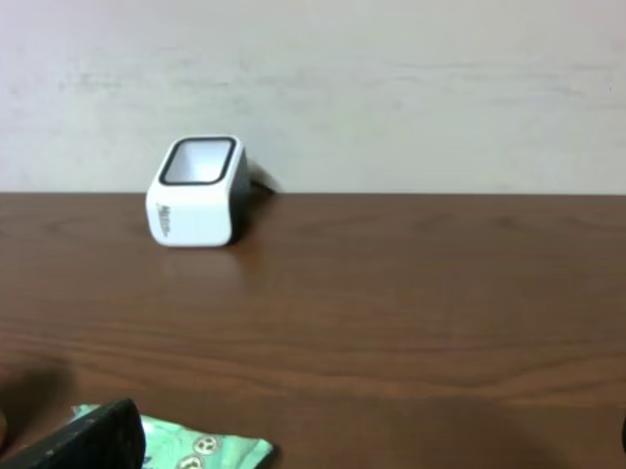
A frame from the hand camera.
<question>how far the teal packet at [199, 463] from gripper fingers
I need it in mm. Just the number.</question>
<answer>196</answer>
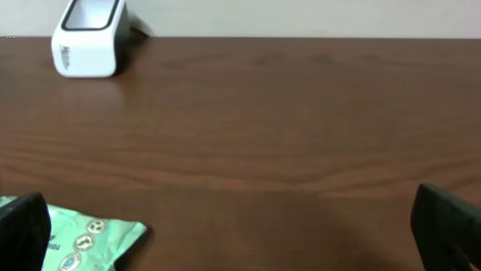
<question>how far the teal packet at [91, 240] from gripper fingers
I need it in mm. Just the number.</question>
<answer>197</answer>
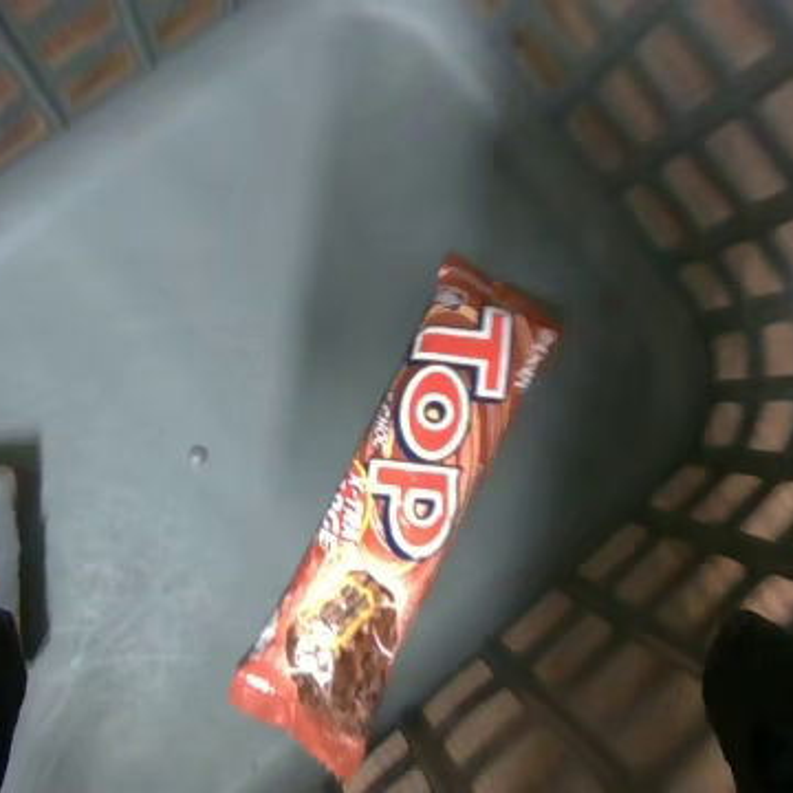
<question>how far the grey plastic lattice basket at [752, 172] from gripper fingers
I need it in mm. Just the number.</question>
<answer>199</answer>
